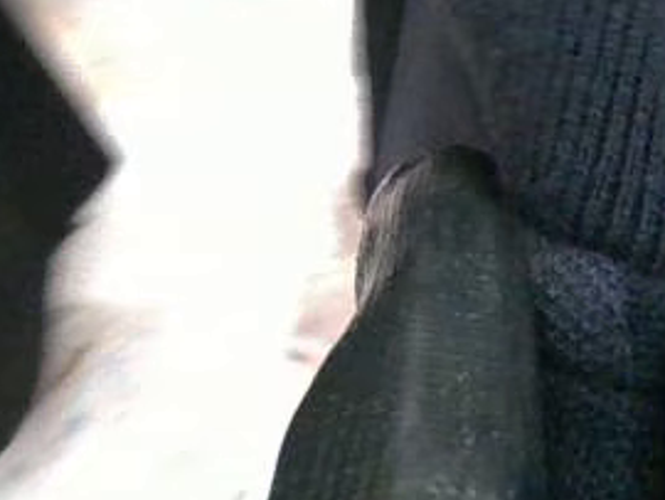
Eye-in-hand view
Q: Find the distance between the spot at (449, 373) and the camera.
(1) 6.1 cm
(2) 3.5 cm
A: 1
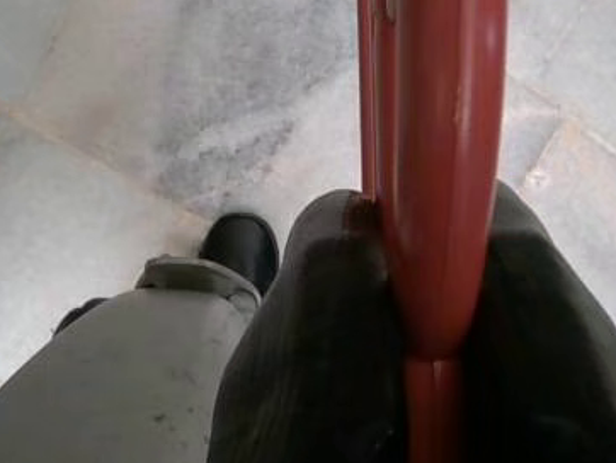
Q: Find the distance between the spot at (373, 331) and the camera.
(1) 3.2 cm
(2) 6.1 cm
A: 2
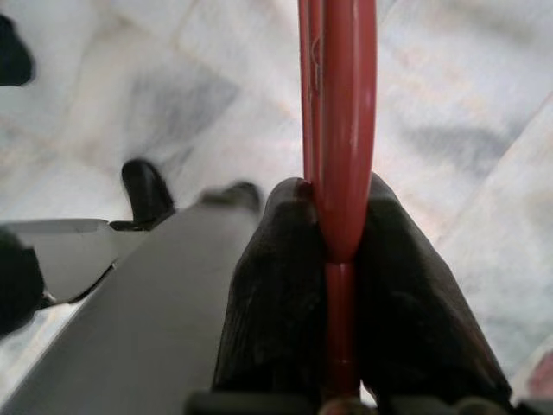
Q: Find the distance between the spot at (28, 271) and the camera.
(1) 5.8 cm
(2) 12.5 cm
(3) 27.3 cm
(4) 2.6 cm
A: 3
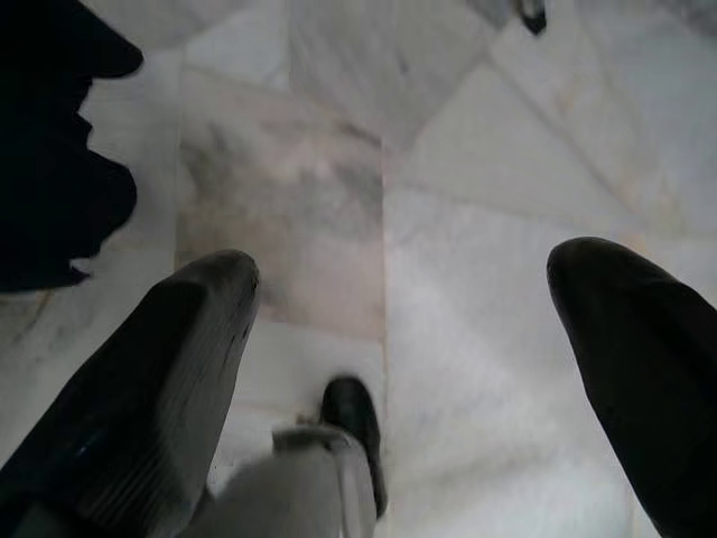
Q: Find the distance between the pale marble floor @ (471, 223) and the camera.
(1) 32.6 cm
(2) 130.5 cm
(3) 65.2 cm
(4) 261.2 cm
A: 3
